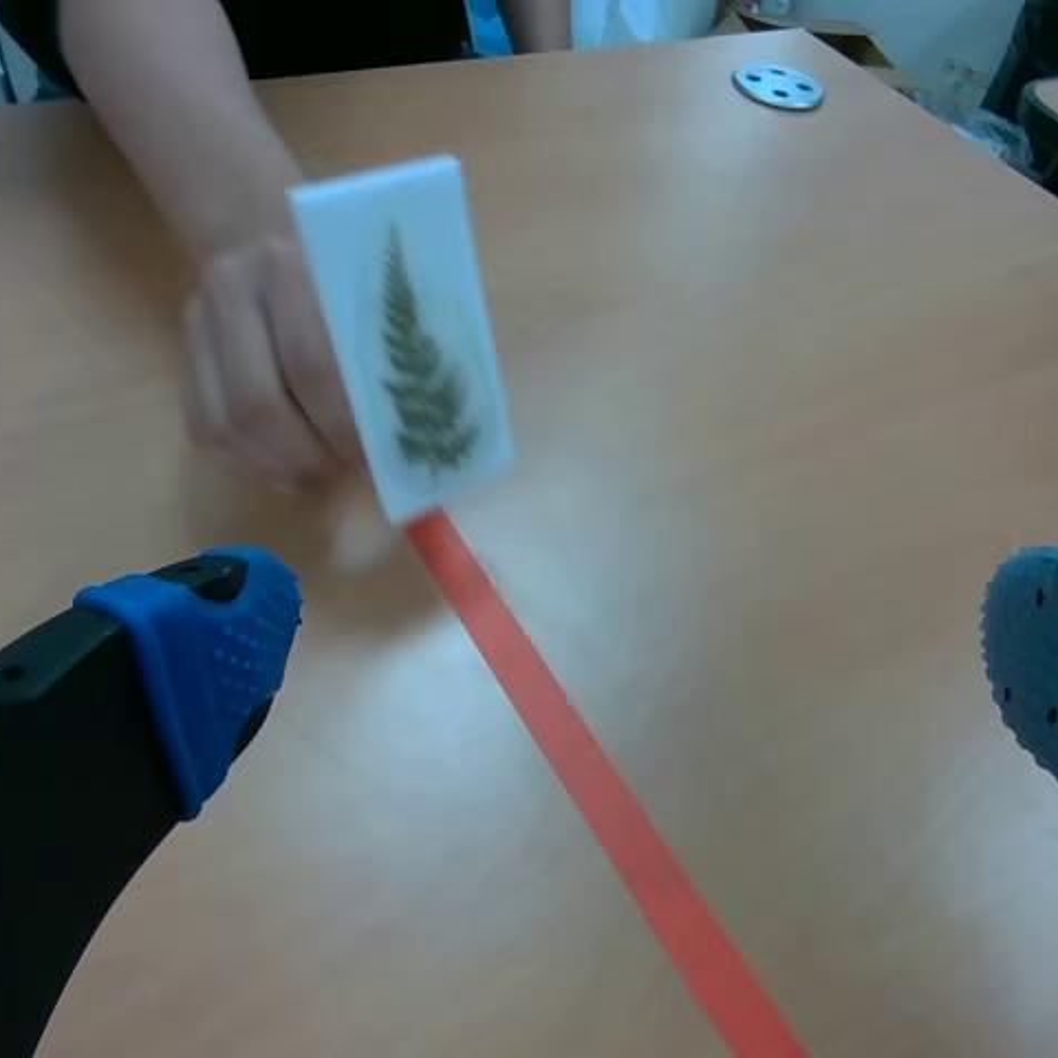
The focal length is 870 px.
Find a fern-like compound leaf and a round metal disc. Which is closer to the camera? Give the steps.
Fern-like compound leaf: at (400, 338), depth ≈ 27.2 cm
Round metal disc: at (776, 84), depth ≈ 64.2 cm
Comparison: 27.2 < 64.2
Closer to the camera: fern-like compound leaf
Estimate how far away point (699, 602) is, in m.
0.352
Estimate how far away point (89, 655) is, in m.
0.079
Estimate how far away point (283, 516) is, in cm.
34.5
